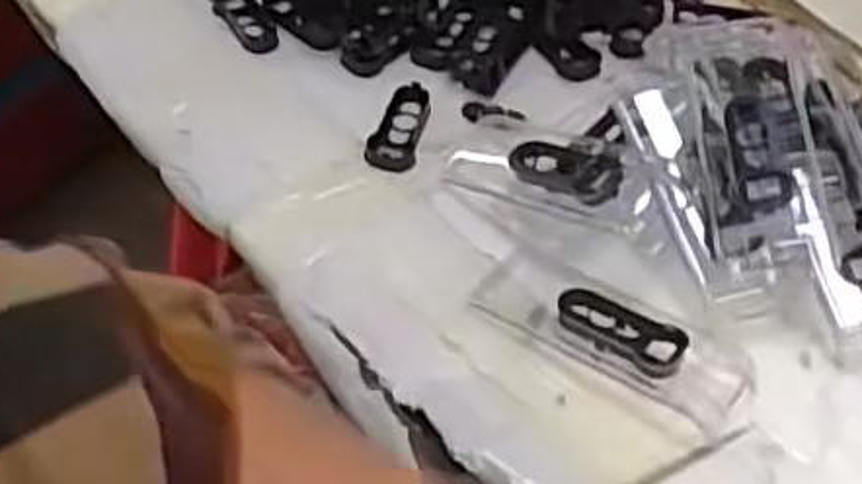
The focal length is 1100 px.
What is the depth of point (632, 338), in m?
0.408
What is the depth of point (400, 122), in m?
0.493
